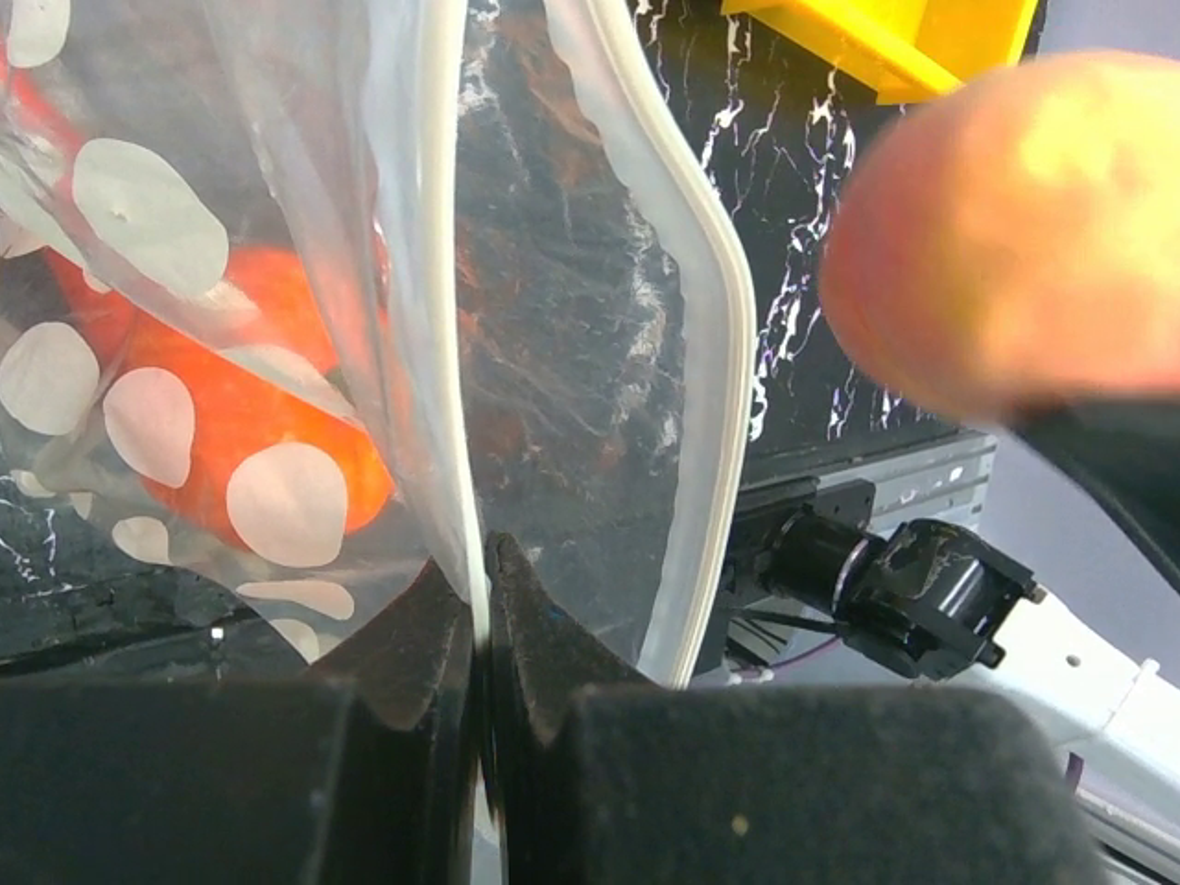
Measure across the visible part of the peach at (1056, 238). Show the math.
Physical size ≈ 6.0 cm
Endpoints: (1036, 62), (1075, 397)
Size in the image = √((1075 − 1036)² + (397 − 62)²) = 337 px
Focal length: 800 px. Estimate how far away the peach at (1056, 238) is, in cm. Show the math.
Distance from the camera = focal length × physical size ÷ size in the image = 800 × 6.0 ÷ 337 = 14.2 cm
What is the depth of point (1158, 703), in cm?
40.3
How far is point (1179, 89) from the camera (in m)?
0.131
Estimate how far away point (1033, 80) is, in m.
0.139
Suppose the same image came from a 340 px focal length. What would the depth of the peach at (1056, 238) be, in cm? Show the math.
Distance from the camera = focal length × physical size ÷ size in the image = 340 × 6.0 ÷ 337 = 6.1 cm
